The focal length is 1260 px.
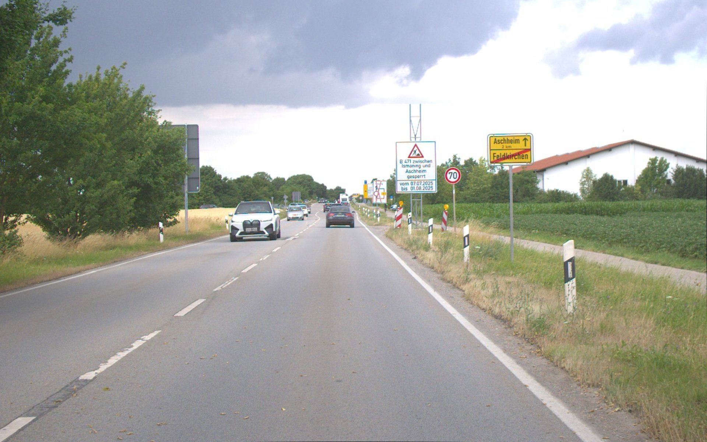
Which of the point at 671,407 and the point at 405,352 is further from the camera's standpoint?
the point at 405,352

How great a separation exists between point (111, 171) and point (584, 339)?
32.8 meters

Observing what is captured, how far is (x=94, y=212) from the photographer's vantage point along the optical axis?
143ft

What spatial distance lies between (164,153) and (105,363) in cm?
4135

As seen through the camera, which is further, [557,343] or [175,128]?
[175,128]

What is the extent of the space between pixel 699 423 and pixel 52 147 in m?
28.0

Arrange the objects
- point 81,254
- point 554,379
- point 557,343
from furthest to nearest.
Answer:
point 81,254 > point 557,343 > point 554,379

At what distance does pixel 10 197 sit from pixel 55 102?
2.95 metres

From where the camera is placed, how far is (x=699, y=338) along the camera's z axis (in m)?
13.5

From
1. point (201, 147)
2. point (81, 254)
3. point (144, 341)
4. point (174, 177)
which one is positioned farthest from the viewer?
point (201, 147)

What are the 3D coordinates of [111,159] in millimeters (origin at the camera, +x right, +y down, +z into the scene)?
(-8262, -1958, 43453)

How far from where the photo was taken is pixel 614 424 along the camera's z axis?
8.73 metres

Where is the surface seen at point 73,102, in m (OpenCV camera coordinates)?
(-7.87, -3.19, 35.68)

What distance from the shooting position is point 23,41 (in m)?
20.5

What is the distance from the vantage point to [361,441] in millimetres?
8052

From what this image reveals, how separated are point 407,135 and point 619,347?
1929 inches

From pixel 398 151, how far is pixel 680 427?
53.7m

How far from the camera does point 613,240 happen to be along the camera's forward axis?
4610cm

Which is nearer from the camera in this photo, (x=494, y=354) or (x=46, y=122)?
(x=494, y=354)

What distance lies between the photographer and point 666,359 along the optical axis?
10795 mm

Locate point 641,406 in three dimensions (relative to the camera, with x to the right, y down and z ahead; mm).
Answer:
(2055, 1334, 8941)

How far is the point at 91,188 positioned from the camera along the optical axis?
43.4 metres

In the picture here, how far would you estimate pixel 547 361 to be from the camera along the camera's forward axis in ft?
40.3
